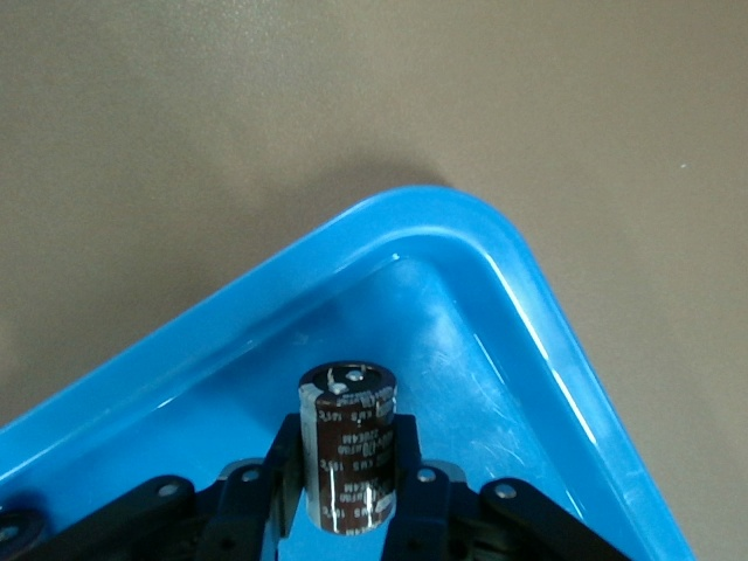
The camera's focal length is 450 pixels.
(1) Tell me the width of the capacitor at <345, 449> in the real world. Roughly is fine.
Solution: Around 3 cm across.
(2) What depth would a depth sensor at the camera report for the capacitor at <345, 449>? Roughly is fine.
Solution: 13 cm.
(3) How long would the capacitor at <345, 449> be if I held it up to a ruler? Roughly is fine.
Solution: I make the capacitor at <345, 449> about 5 cm.
